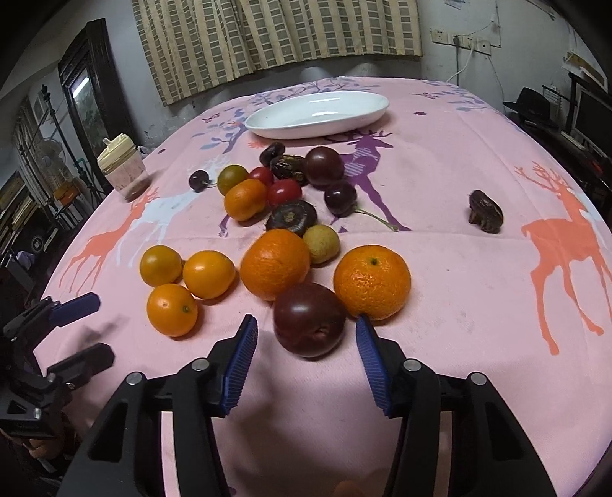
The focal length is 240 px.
Of the dark plum and the white plate, the more remote from the camera is the white plate.
The breadth of the dark plum is about 4 cm.
The 3D distance between the white plate at [317, 114] and the dark plum at [309, 319] comes to 42 cm.
